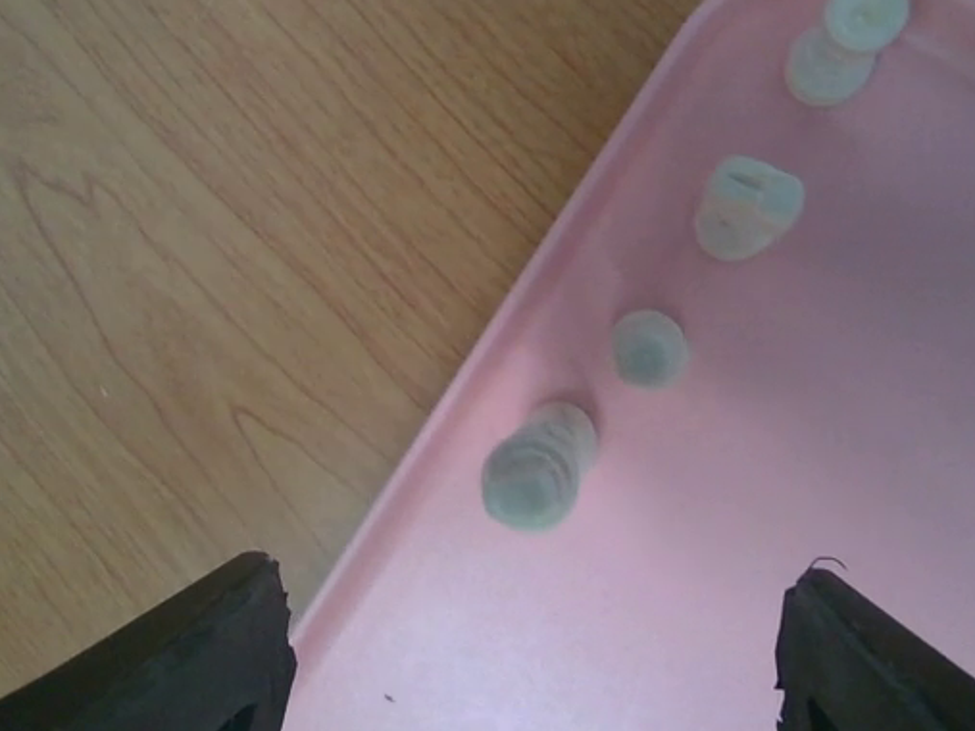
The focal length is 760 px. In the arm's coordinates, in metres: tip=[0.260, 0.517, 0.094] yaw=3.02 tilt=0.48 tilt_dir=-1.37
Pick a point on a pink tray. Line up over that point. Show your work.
Pink tray: at (908, 401)
Where the gripper would land: (596, 492)
Error right in the picture ≈ 0.065 m
Error up in the picture ≈ 0.021 m
Picture right, in the arm's axes = (cos(yaw), sin(yaw)) = (cos(3.02), sin(3.02)) = (-0.993, 0.121)
Picture up, in the arm's axes = (-sin(yaw), cos(yaw)) = (-0.121, -0.993)
Move = error right × picture right + error up × picture up = 0.065 × (-0.993, 0.121) + 0.021 × (-0.121, -0.993) = (-0.067, -0.013) m
Target = tip + move = (0.260, 0.517) + (-0.067, -0.013) = (0.193, 0.504) m
Length of the move = √((-0.067)² + (-0.013)²) = 0.068 m
Lined up already (within 0.02 m)? 0.068 ≥ 0.02, so no
